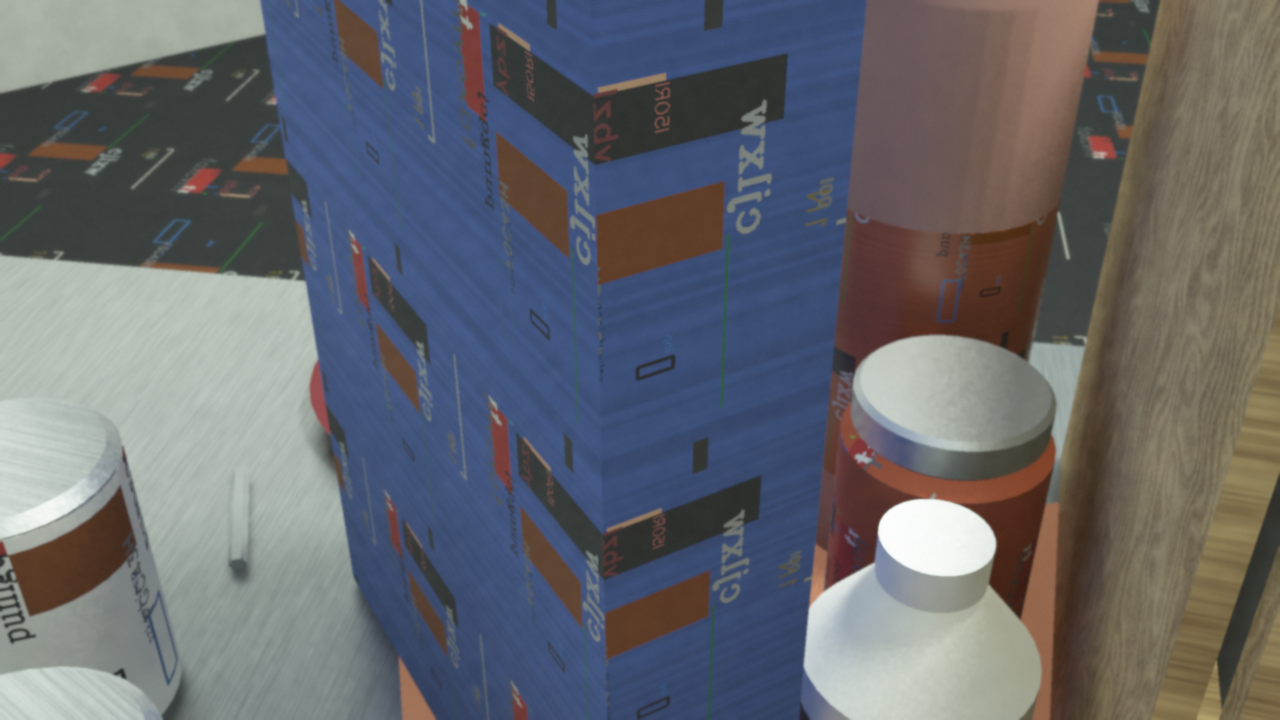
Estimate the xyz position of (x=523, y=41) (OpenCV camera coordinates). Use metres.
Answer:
(-0.021, -0.058, 0.244)

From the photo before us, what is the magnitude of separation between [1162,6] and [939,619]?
10.06 inches

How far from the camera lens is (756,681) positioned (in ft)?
1.09

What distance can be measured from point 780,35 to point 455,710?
28.2 cm

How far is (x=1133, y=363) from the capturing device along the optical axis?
0.40m

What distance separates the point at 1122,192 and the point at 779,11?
0.32 metres

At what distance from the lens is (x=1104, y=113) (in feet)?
8.18

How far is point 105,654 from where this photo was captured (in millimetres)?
440

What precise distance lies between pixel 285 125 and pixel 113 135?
2189 mm

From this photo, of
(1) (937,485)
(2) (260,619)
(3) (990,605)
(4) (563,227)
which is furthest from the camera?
(2) (260,619)

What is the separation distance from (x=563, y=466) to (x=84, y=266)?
0.55 m

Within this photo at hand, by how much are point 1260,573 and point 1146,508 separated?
6.3cm

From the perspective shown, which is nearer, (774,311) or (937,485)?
(774,311)

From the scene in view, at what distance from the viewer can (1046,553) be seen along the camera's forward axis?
54.7 cm

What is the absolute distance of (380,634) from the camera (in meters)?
0.51

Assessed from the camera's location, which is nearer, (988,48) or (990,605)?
(990,605)

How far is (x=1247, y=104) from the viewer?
0.919 ft

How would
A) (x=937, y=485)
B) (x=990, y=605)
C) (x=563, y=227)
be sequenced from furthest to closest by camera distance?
(x=937, y=485) > (x=990, y=605) > (x=563, y=227)

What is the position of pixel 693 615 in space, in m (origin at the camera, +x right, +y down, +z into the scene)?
(0.012, 0.059, 0.307)

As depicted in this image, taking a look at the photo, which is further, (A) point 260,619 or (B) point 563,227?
(A) point 260,619

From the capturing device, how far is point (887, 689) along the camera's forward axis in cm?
34.8

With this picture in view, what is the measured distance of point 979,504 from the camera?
411 millimetres

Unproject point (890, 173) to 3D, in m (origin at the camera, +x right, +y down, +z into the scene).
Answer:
(0.084, -0.062, 0.447)
